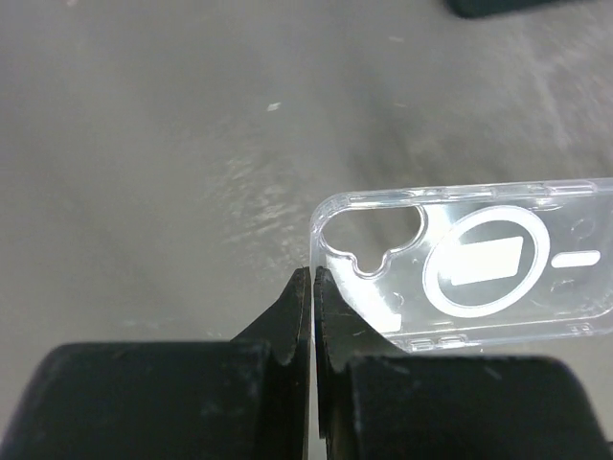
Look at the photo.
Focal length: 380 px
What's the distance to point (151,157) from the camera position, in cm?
20.4 centimetres
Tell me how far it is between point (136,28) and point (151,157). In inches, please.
2.5 inches
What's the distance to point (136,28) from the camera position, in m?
0.176 metres
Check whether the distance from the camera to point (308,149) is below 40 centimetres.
yes
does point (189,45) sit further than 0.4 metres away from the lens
no
